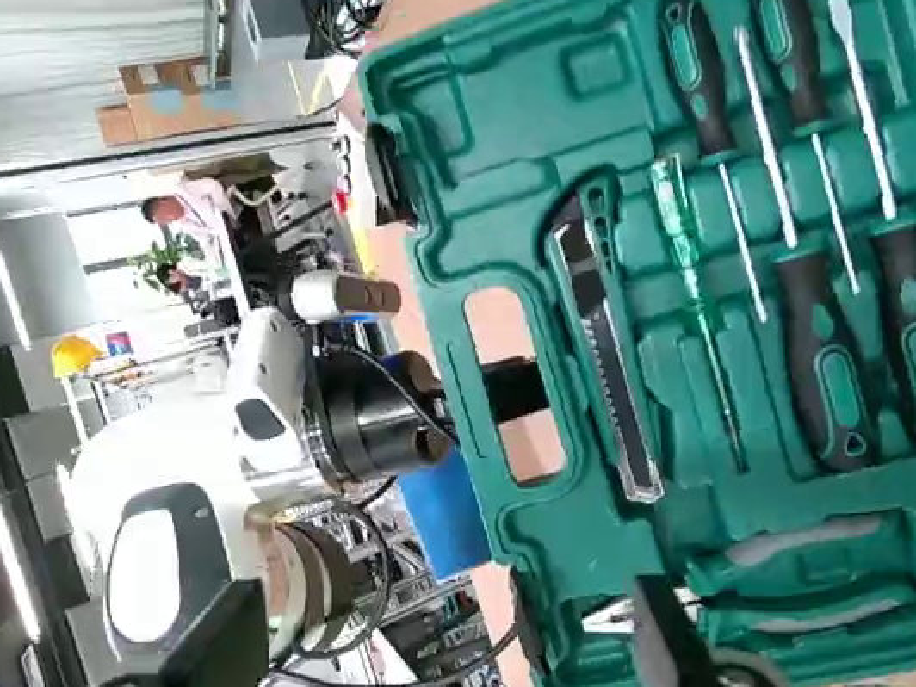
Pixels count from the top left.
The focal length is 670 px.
(1) Quick one: is the toolbox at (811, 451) leftward of the tool tip?
Solution: No.
(2) How far does the arm still need to advance before the fingertips are even with the toolbox? Give it in mm.
Solution: 147 millimeters.
